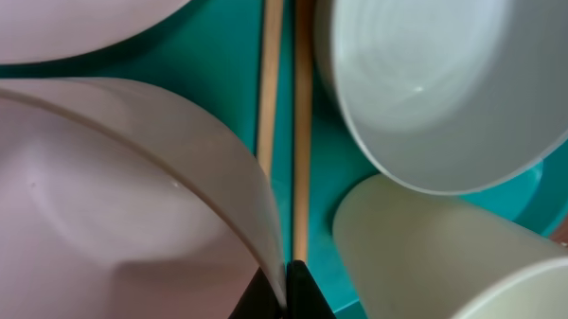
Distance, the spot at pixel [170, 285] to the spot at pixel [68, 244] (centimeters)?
About 4.5 cm
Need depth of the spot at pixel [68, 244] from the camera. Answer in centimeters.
About 12.3 cm
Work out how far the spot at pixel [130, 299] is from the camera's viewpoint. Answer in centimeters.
About 13.0 cm
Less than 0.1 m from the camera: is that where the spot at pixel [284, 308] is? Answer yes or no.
Yes
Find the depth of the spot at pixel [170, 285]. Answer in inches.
About 5.3 in
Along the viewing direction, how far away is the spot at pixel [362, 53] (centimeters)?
About 13.4 cm
